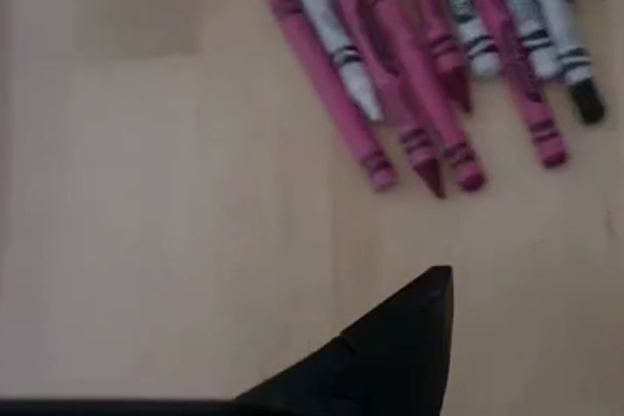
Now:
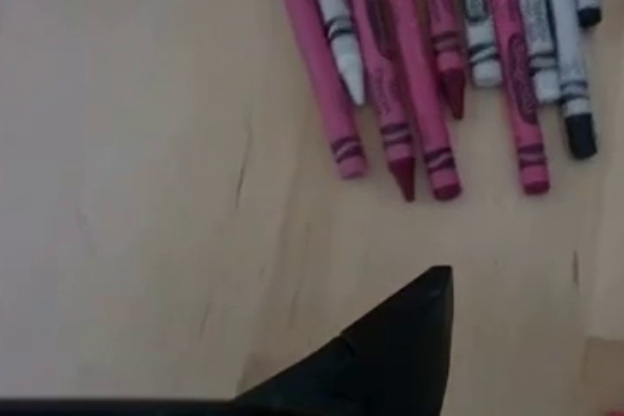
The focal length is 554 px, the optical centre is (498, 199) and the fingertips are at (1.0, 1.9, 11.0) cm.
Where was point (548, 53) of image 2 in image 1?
[538, 32]
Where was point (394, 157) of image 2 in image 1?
[417, 161]
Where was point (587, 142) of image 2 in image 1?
[595, 105]
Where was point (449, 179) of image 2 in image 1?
[471, 171]
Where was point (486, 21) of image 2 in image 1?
[475, 17]
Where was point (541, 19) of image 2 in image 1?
[525, 2]
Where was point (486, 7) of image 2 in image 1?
[472, 4]
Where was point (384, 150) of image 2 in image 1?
[407, 157]
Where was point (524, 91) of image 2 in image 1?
[524, 72]
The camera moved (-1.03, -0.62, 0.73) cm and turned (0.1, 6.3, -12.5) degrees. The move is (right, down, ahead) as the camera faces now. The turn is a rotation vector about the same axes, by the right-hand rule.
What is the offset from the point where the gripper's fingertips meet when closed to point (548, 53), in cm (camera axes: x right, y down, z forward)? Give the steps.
Match in image 1: (538, 32)
Lens distortion: small
Without the rotation = (538, 32) rotated by (-0.1, -6.3, 12.5) degrees = (512, 40)
Disparity in x = 512 − 548 = -36 px
Pixels from centre = 512 − 498 = 14 px
Depth = (focal length × move right − pixels from centre × move ahead) ÷ disparity = (554 × (-1.03) − 14 × 0.73) ÷ (-36) = (-570.62 − 10.22) ÷ (-36) = -580.84 ÷ (-36) = 16.1 cm
Right of the camera = (x − centre x) × depth ÷ focal length = (548 − 498) × 16.1 ÷ 554 = 1.5 cm
Down from the camera = (y − centre y) × depth ÷ focal length = (53 − 199) × 16.1 ÷ 554 = -4.2 cm
Offset = (right, down, depth) − fingertips = (1.5, -4.2, 16.1) − (1.0, 1.9, 11.0) = (0.5, -6.1, 5.1) cm
Between the fingers? no
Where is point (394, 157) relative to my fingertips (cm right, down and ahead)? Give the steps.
Match in image 1: (417, 161)
Lens distortion: small
Without the rotation = (417, 161) rotated by (-0.1, -6.3, 12.5) degrees = (364, 137)
Disparity in x = 364 − 394 = -30 px
Pixels from centre = 364 − 498 = -134 px
Depth = (focal length × move right − pixels from centre × move ahead) ÷ disparity = (554 × (-1.03) − (-134) × 0.73) ÷ (-30) = (-570.62 − (-97.82)) ÷ (-30) = -472.8 ÷ (-30) = 15.8 cm
Right of the camera = (x − centre x) × depth ÷ focal length = (394 − 498) × 15.8 ÷ 554 = -3.0 cm
Down from the camera = (y − centre y) × depth ÷ focal length = (157 − 199) × 15.8 ÷ 554 = -1.2 cm
Offset = (right, down, depth) − fingertips = (-3.0, -1.2, 15.8) − (1.0, 1.9, 11.0) = (-4.0, -3.1, 4.8) cm
Between the fingers? no
